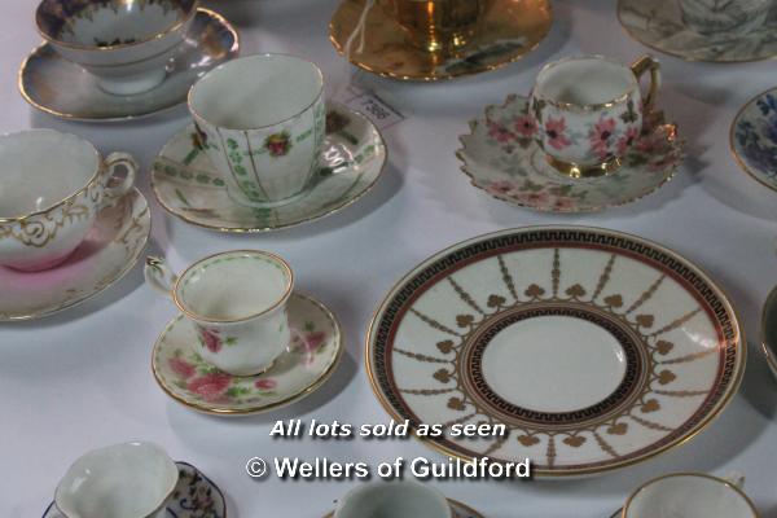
Going straight from the green floral saucer @ (323, 198) to the gold trimmed saucer @ (99, 105) covers 19.3 centimetres.
The nearer to the camera, of the gold trimmed saucer @ (99, 105) and the point at (690, 374), is the point at (690, 374).
The green floral saucer @ (323, 198) sits 99.3 centimetres from the camera.
The depth of the pink floral teacup @ (232, 306) is 89.8 centimetres.
The estimated depth of the green floral teacup @ (262, 126) from the camera is 100.2 centimetres.
